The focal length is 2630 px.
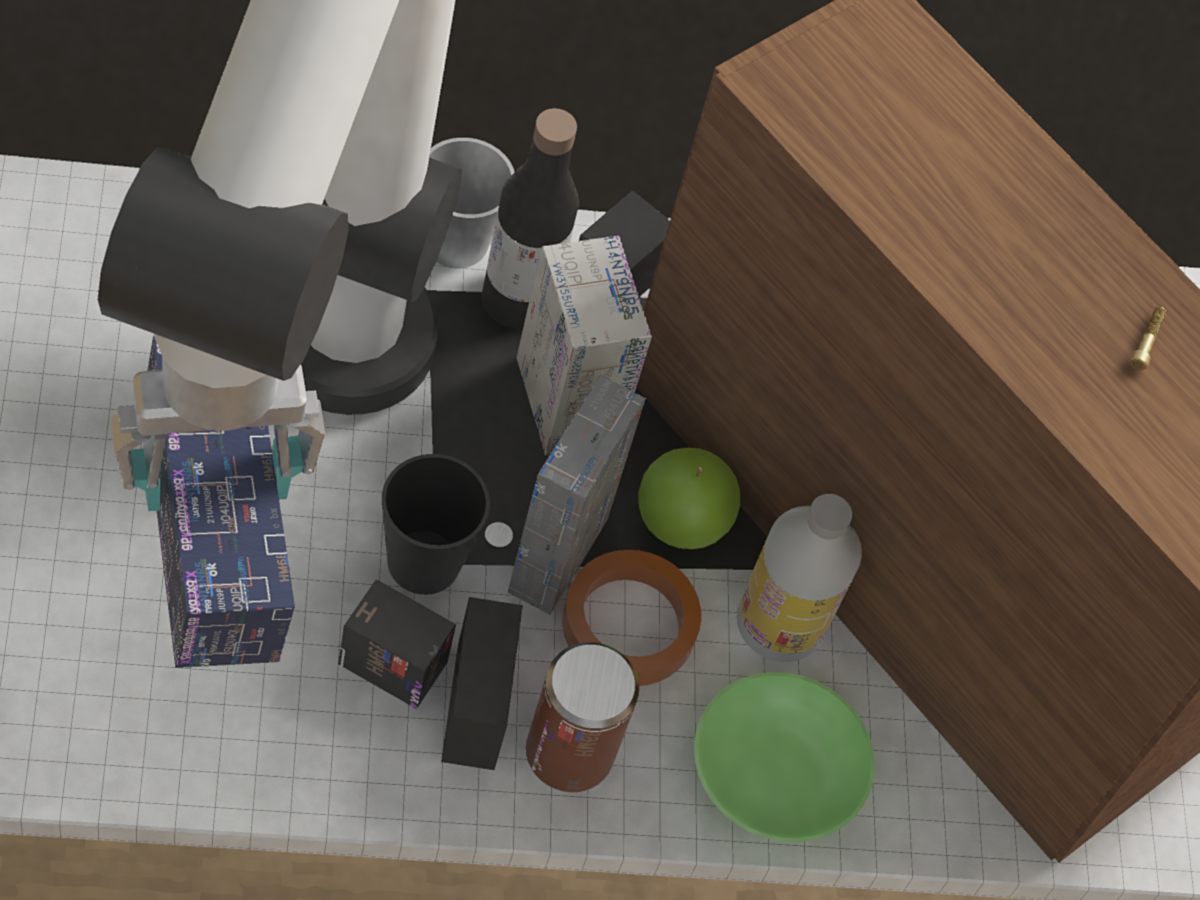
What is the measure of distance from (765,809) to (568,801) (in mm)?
145

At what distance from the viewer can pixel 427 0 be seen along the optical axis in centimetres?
168.5

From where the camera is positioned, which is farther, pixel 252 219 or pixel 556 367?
pixel 556 367

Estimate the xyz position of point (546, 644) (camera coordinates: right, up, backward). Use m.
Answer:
(-0.040, -0.146, -1.977)

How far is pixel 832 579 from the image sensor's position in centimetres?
189.5

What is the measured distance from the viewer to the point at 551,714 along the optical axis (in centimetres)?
183.3

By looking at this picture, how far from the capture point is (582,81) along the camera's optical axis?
2492 mm

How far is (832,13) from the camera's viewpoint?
1819 millimetres

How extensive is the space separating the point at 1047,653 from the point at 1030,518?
0.388 ft

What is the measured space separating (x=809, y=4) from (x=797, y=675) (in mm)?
717

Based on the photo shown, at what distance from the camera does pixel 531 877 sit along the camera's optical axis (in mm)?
2649

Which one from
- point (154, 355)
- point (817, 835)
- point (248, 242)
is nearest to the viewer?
point (248, 242)

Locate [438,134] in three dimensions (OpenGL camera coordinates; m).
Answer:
(-0.157, 0.307, -2.565)

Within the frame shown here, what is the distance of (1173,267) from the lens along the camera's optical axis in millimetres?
1752

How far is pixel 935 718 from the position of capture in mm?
1982

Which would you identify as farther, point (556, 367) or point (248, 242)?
point (556, 367)
